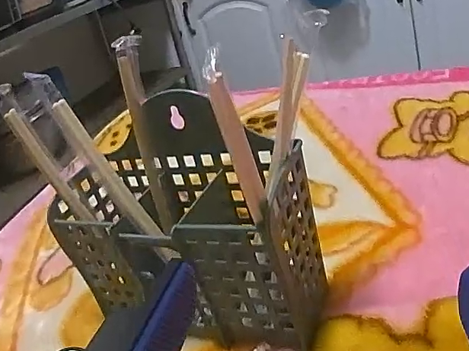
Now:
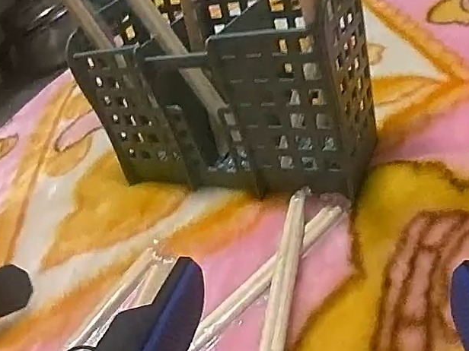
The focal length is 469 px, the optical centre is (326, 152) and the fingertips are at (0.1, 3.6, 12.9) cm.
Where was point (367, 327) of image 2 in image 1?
out of view
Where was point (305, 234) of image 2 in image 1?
out of view
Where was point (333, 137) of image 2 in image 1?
[285, 306]
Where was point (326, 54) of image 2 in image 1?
[274, 245]
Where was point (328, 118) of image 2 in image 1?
[279, 293]
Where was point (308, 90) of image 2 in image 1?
[261, 271]
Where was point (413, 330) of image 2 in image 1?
out of view
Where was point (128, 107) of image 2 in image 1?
[106, 267]
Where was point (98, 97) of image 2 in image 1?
[79, 257]
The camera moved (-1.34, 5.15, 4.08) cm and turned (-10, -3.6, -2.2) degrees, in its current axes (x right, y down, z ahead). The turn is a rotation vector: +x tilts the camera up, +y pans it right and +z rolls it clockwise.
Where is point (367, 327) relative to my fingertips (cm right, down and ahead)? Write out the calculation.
Match in image 1: out of view, so can't triangulate
Depth: about 20.0 cm
Right of the camera: about 1.8 cm
Down from the camera: about 7.9 cm
From the fingertips = (right, down, depth) - fingertips = (1.8, 7.9, 20.0) - (0.1, 3.6, 12.9) = (1.7, 4.3, 7.1) cm
Between the fingers? no
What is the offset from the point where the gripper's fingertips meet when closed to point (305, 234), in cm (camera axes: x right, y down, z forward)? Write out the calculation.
Match in image 1: out of view, so can't triangulate
Depth: about 25.2 cm
Right of the camera = (x - centre x) * depth / focal length = (305 - 326) * 25.2 / 469 = -1.1 cm
Down from the camera = (y - centre y) * depth / focal length = (234 - 152) * 25.2 / 469 = 4.4 cm
From the fingertips = (right, down, depth) - fingertips = (-1.1, 4.4, 25.2) - (0.1, 3.6, 12.9) = (-1.2, 0.8, 12.3) cm
Between the fingers? no
